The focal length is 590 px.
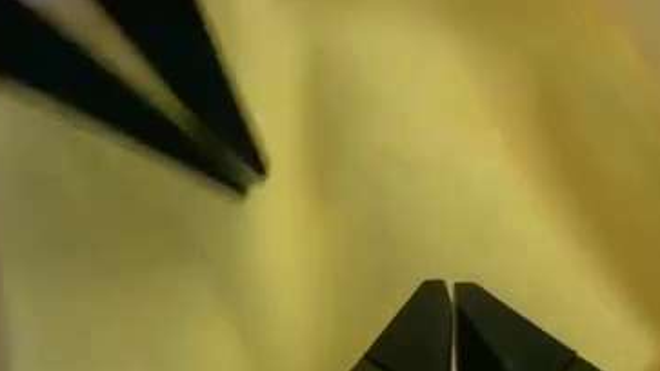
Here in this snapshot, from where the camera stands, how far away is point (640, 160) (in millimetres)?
147

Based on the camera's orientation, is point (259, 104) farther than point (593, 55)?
Yes

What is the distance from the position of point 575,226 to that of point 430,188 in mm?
41

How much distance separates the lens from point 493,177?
0.519 feet

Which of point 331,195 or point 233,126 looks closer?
point 233,126

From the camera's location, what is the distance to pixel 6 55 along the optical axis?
0.097 metres

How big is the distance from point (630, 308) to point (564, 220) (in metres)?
0.027

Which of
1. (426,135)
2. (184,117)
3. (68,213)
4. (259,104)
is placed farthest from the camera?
(68,213)

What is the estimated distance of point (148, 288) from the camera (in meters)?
0.206

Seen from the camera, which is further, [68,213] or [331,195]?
[68,213]

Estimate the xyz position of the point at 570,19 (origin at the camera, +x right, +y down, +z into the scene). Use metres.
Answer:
(0.071, -0.050, 0.169)

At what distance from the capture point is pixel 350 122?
0.593 feet

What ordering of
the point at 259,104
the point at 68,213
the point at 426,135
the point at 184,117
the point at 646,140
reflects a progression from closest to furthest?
the point at 184,117 → the point at 646,140 → the point at 426,135 → the point at 259,104 → the point at 68,213

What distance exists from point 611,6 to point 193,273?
0.522 ft

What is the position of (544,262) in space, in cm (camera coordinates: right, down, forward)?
(5.5, 2.0, 14.6)

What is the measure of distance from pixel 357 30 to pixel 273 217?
0.065 m

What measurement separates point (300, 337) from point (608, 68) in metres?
0.118

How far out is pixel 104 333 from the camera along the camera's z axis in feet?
0.684

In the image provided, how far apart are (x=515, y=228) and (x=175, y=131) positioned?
8.8 cm

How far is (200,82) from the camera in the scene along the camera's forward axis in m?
0.115

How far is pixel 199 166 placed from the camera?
12.1cm

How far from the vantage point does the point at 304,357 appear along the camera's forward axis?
172mm

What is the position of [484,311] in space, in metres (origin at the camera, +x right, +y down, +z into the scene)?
(0.024, 0.019, 0.088)
